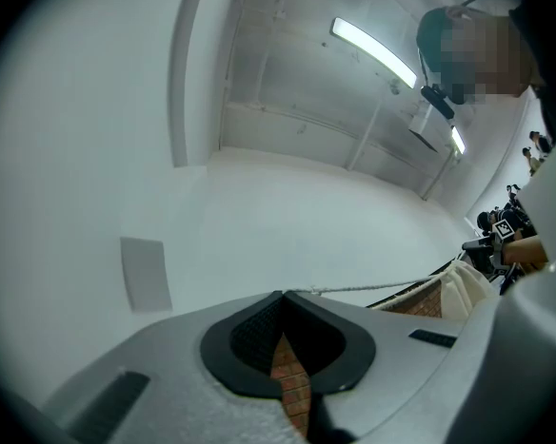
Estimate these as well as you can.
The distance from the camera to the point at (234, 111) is one hundred twenty-two centimetres.
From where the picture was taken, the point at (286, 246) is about sixty-nine centimetres away.
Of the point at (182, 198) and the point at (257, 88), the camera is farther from the point at (257, 88).
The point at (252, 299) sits nine centimetres from the camera.
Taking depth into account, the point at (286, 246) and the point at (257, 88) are one hundred fifty-five centimetres apart.
